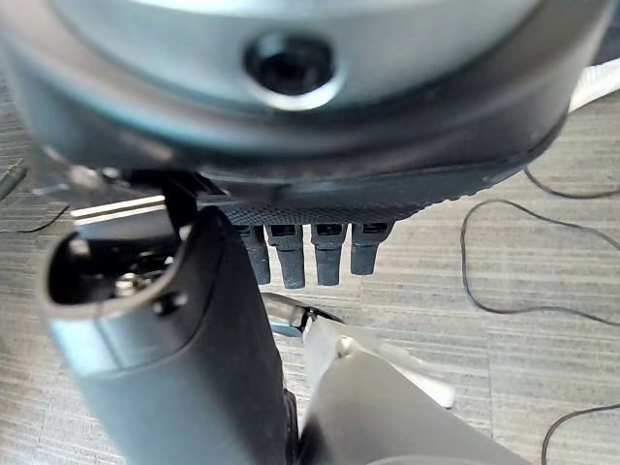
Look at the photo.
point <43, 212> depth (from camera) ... 105 centimeters.
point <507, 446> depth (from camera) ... 55 centimeters.
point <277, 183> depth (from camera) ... 6 centimeters.
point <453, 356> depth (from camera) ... 61 centimeters.
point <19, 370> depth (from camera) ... 93 centimeters.
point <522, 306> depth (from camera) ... 59 centimeters.
